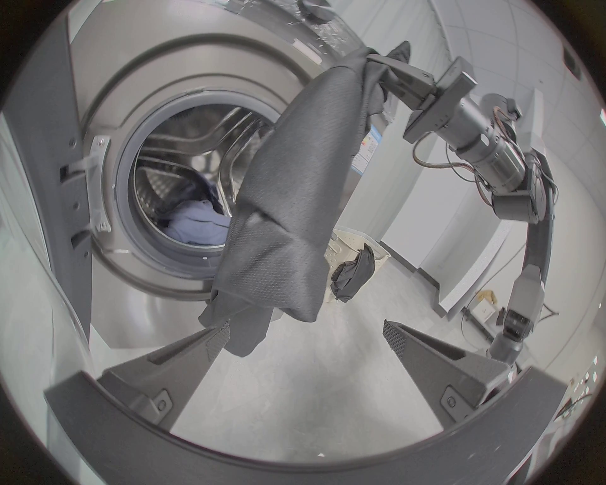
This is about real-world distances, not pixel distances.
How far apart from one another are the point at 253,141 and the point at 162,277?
461 mm

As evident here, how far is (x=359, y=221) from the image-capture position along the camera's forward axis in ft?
5.74

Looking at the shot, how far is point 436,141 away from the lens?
64.10 inches

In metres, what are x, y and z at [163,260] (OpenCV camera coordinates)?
(-0.240, 0.032, 0.229)

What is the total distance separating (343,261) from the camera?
70.5 centimetres

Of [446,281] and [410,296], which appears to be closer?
[410,296]

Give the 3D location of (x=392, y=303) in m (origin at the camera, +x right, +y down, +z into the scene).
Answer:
(0.694, 0.479, 1.129)

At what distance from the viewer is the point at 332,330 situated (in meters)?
0.69

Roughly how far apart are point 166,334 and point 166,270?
22.8 centimetres

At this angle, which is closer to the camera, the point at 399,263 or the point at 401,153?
the point at 401,153

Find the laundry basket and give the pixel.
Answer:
[376,248]

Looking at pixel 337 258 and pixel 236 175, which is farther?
pixel 337 258

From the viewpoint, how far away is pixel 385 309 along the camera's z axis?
3.363 feet

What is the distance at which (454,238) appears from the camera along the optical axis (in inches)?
69.40

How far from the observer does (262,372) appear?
0.42m

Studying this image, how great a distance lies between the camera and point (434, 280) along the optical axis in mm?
1986

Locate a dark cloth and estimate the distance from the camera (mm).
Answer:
(354, 275), 674 mm

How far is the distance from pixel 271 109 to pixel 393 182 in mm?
1838

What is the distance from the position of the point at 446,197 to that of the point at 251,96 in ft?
8.26
